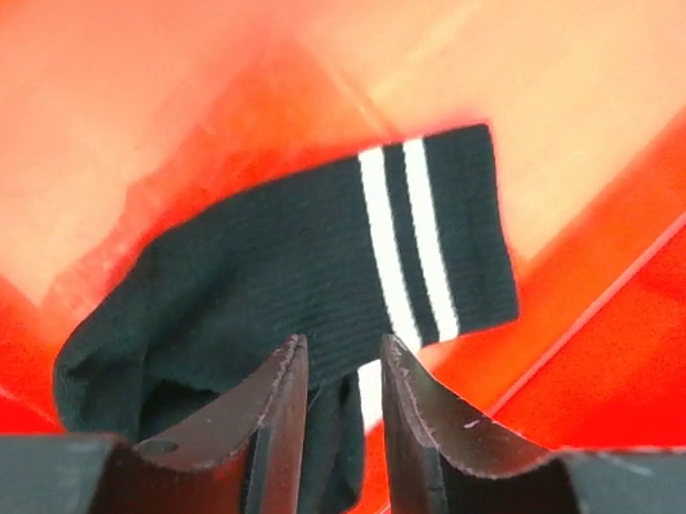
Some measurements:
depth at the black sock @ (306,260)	19.1 centimeters.
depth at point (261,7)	18.1 centimeters.
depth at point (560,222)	21.4 centimeters.
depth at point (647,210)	22.0 centimeters.
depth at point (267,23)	18.2 centimeters.
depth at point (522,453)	7.0 centimeters.
